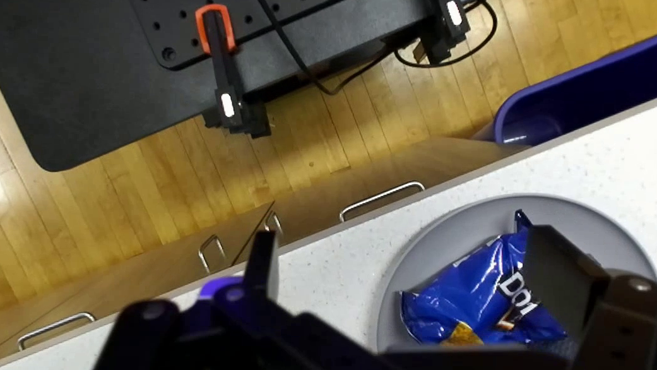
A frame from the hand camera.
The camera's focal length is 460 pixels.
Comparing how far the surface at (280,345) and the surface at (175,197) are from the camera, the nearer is the surface at (280,345).
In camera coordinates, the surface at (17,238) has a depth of 4.3 ft.
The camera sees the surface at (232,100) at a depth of 1.2 ft.
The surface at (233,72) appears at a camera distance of 1.3 ft.
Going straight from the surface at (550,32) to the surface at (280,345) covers 4.6 ft.
